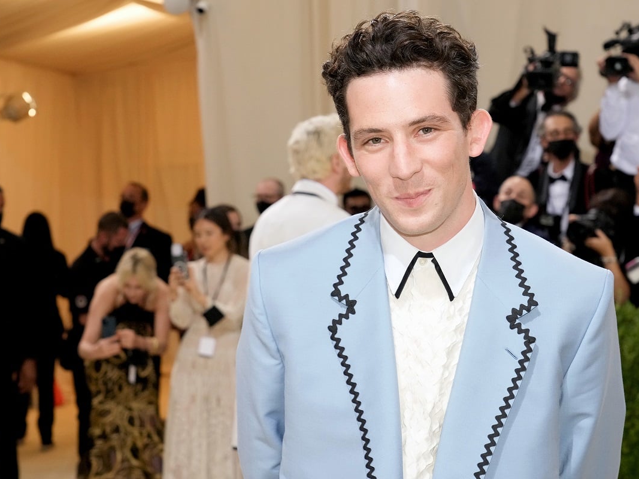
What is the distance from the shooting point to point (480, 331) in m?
1.33

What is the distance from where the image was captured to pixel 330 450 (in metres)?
1.35

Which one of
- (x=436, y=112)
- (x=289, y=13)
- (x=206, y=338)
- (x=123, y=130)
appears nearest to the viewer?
(x=436, y=112)

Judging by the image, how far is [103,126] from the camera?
32.5 ft

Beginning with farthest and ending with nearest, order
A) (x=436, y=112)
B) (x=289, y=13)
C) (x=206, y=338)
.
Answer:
(x=289, y=13), (x=206, y=338), (x=436, y=112)

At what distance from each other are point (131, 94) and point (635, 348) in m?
7.58

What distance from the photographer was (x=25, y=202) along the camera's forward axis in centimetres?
889

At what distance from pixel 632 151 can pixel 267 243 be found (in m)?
1.88

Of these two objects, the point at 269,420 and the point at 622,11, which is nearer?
the point at 269,420

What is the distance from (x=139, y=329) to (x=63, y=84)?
18.6ft

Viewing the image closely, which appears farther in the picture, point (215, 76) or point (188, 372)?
point (215, 76)

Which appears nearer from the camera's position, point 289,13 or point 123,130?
point 289,13

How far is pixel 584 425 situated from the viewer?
133 centimetres

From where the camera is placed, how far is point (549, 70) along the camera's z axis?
4.19 metres

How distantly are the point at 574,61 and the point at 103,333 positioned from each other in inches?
108

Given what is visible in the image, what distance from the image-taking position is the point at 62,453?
6.13m

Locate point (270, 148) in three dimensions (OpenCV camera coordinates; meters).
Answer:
(-0.30, -0.55, 5.36)

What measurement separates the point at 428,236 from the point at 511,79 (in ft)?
11.8

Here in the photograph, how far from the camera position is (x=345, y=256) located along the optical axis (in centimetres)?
145

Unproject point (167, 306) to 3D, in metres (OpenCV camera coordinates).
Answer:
(-0.82, 0.37, 4.78)

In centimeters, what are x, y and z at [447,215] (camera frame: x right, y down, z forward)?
(20, -4, 136)

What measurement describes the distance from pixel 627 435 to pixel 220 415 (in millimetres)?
2030

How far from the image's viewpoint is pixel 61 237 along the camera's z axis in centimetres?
950
